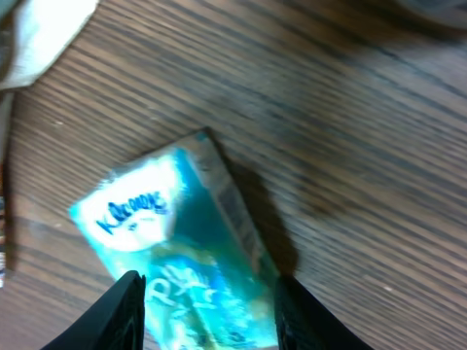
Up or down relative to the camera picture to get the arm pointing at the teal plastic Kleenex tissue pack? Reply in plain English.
In the camera picture, the jaws need to travel toward the teal plastic Kleenex tissue pack by going up.
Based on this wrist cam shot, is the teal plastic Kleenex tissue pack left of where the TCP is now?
Yes.
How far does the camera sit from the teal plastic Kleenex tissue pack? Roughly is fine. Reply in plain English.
The distance between the lens and the teal plastic Kleenex tissue pack is 101mm.
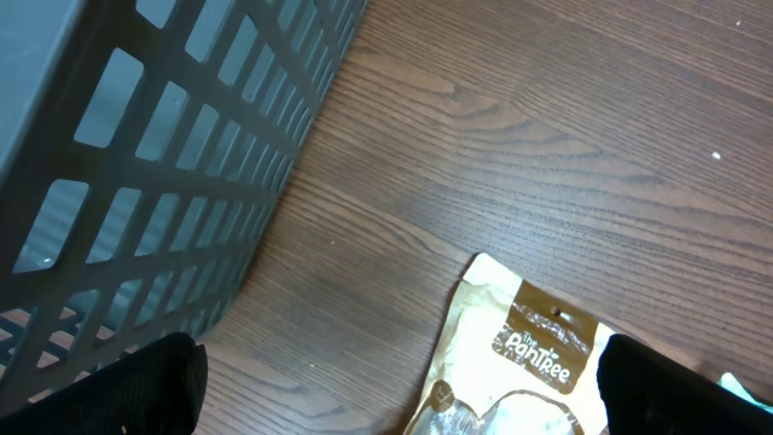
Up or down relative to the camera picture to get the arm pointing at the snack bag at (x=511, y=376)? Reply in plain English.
In the camera picture, the jaws need to travel toward the snack bag by going down.
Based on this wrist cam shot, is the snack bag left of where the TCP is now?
No.
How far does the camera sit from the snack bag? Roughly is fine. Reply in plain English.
The distance between the lens and the snack bag is 302mm.
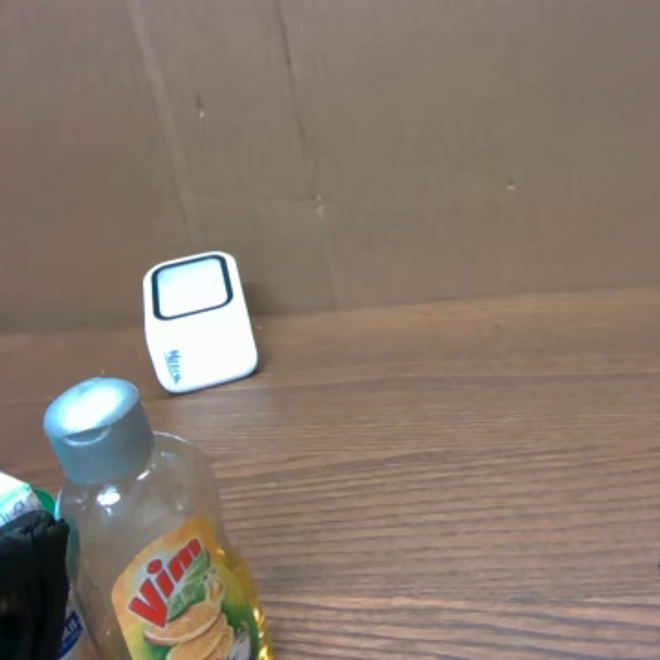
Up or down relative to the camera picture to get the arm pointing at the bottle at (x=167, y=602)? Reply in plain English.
In the camera picture, the jaws need to travel toward the bottle at (x=167, y=602) by going down.
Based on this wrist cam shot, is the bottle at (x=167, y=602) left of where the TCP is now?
Yes.
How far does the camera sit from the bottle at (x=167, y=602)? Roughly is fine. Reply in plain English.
The distance between the lens and the bottle at (x=167, y=602) is 216mm.
